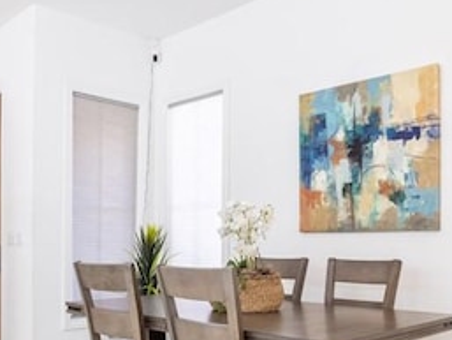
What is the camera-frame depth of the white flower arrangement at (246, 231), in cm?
253.9
